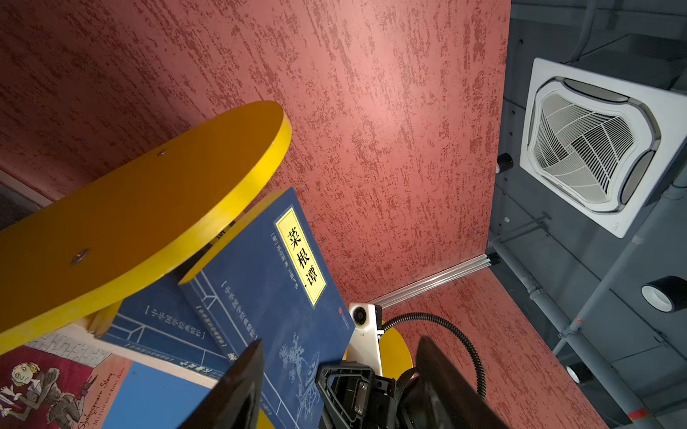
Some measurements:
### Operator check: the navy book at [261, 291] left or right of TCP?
That's left.

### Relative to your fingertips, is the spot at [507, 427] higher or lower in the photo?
In the photo, the spot at [507, 427] appears lower than the fingertips.

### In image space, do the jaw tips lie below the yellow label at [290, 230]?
Yep.

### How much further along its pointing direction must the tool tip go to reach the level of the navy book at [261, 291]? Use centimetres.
The navy book at [261, 291] is 8.5 centimetres ahead.

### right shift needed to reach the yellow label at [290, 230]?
nope

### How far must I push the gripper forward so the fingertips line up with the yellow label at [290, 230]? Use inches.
5.3 inches from the fingertips.

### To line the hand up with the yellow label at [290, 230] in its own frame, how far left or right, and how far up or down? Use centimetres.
Move 4.5 centimetres left and 2.7 centimetres down.

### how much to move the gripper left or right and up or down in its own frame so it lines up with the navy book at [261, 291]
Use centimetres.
Move 6.1 centimetres left and 5.0 centimetres down.

